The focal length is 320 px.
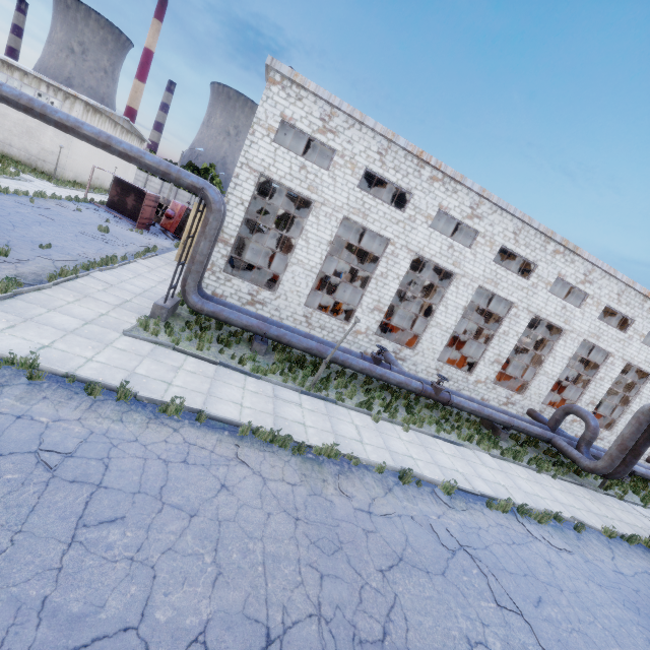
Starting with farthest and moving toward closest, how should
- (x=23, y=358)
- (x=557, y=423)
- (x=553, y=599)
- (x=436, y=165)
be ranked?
(x=557, y=423) > (x=436, y=165) > (x=553, y=599) > (x=23, y=358)

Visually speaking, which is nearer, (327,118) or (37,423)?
(37,423)

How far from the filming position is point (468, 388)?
21.1 metres

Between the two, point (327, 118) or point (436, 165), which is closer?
point (327, 118)

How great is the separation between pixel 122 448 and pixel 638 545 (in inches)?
706

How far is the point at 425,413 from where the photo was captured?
1427 cm

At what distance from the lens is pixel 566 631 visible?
22.4 ft

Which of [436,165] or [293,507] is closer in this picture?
[293,507]

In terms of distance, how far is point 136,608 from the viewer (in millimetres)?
4070

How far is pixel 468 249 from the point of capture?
59.9 feet

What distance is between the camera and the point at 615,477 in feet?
50.3

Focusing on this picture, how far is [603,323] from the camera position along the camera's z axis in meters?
21.3

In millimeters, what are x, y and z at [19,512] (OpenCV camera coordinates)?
(-4211, 2586, 4484)

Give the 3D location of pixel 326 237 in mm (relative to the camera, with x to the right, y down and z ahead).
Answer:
(79, -4536, 16781)

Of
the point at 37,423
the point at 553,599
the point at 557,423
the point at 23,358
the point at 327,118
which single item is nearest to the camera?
the point at 37,423

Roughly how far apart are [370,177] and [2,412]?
24944 millimetres

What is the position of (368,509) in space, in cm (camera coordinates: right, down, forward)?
(101, 433, 763)

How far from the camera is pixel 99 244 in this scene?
59.4 feet

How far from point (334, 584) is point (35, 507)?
4745mm

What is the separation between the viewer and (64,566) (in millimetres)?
4148

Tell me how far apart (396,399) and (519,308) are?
1055 cm

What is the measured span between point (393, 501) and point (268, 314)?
11.5m

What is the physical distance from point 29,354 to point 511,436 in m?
20.8
